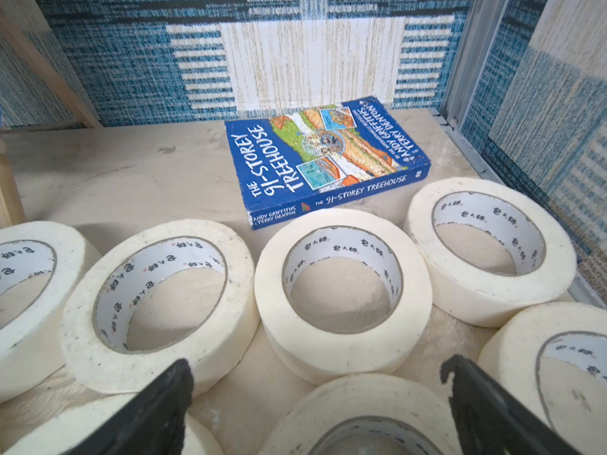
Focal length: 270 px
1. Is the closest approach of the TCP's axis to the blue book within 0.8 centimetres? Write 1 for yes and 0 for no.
0
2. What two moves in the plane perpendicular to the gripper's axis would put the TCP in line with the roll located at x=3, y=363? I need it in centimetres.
17.7 centimetres to the left; 4.3 centimetres down
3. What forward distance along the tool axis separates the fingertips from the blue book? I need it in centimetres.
~22.2 centimetres
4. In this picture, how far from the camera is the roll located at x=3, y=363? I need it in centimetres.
~14.8 centimetres
